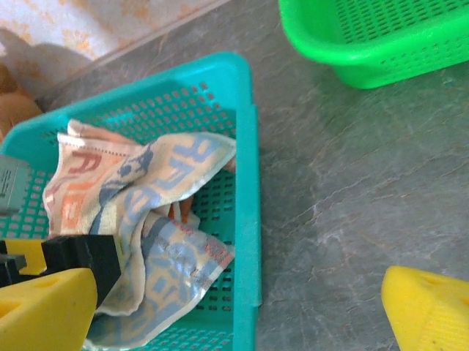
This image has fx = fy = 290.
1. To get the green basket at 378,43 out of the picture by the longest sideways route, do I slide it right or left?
left
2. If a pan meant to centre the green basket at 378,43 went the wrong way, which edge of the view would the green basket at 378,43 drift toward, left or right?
right
